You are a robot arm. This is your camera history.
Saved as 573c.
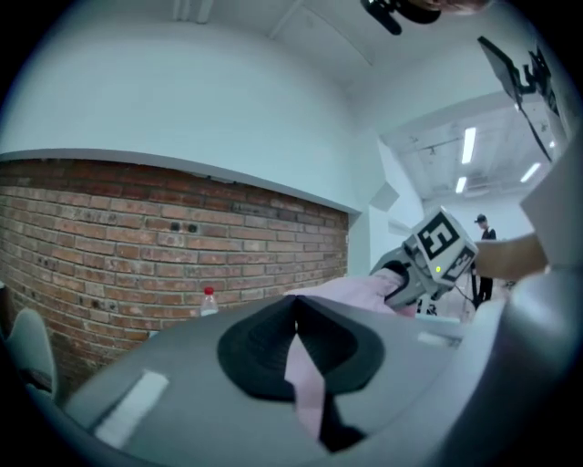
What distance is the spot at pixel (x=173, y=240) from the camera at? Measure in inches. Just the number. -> 17.5
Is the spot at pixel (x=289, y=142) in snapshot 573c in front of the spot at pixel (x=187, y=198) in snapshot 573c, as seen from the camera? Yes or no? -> no
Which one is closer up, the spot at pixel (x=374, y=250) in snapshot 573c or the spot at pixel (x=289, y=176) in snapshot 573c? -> spot at pixel (x=289, y=176) in snapshot 573c
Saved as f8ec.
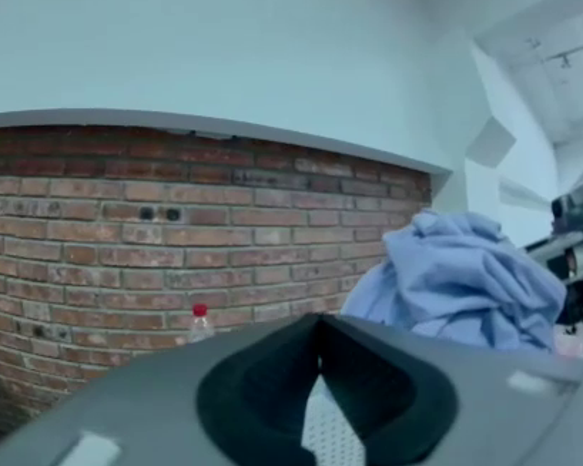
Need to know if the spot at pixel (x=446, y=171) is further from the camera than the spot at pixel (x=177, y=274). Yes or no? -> yes
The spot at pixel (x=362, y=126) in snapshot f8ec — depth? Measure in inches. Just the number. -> 23.5
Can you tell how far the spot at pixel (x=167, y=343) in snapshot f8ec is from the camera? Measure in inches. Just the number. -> 21.7
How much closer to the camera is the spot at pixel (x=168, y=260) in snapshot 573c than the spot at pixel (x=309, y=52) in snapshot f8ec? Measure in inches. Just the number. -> 4.0
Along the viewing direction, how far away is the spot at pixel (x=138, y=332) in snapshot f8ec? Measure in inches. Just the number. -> 20.7
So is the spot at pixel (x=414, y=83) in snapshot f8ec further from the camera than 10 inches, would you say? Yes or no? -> yes
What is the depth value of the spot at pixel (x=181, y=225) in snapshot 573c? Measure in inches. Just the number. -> 18.4
